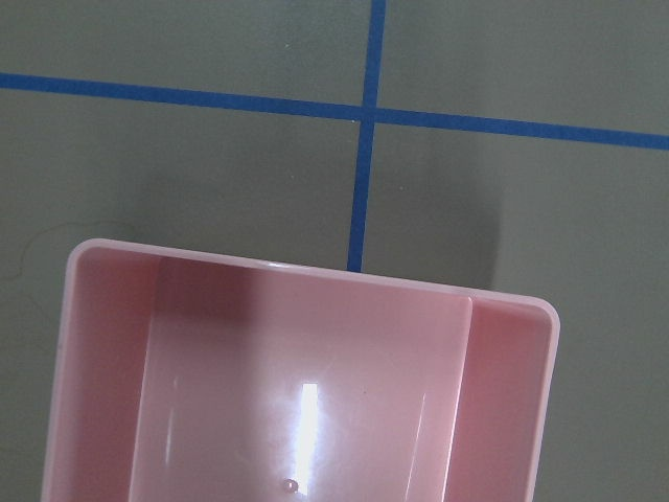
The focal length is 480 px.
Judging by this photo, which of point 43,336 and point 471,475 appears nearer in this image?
point 471,475

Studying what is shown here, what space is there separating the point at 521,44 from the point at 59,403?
356 mm

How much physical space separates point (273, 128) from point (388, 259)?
0.121m

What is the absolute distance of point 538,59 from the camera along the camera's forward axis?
0.336m

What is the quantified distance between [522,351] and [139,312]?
0.236 metres

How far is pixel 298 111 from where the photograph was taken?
0.333 m

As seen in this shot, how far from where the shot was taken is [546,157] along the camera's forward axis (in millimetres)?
339

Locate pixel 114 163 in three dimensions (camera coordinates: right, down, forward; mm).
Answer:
(-152, -59, 331)

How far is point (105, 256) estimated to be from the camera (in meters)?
0.251

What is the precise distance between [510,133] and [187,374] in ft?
0.922

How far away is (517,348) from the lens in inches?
10.79

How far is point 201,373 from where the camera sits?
13.24 inches

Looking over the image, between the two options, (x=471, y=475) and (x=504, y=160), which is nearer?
(x=471, y=475)

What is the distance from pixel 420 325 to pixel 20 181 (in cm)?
29.4

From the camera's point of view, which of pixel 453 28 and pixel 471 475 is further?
pixel 453 28

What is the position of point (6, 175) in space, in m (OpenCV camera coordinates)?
(-0.225, -0.051, 0.330)

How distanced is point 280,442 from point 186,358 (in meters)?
0.089

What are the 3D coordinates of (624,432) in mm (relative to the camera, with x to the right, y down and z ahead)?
(210, 133, 351)

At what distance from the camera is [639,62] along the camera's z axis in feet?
1.107

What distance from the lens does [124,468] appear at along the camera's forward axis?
1.072 feet

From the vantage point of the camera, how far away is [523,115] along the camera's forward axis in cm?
33.7
